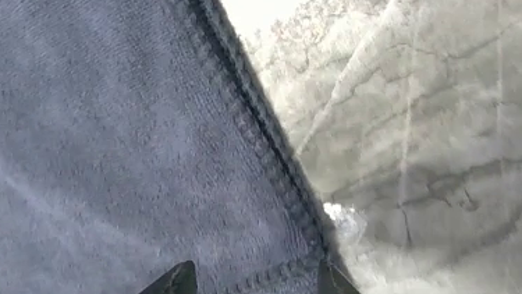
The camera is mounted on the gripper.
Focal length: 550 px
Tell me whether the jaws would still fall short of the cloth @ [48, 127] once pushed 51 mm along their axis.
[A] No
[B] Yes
B
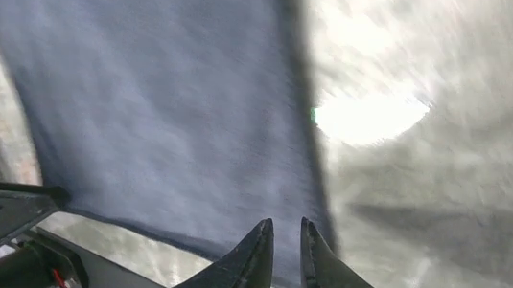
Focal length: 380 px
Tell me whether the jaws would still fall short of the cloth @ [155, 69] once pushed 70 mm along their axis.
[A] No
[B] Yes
B
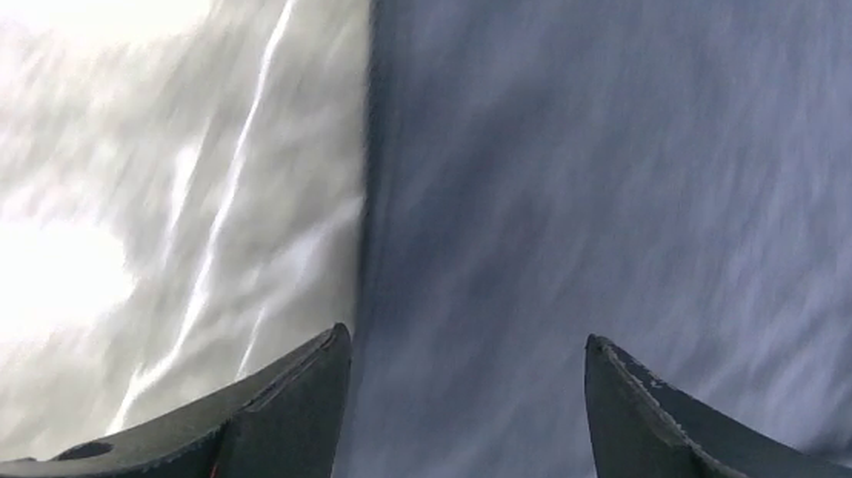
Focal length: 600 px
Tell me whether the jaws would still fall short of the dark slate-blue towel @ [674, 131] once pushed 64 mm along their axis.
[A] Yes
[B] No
A
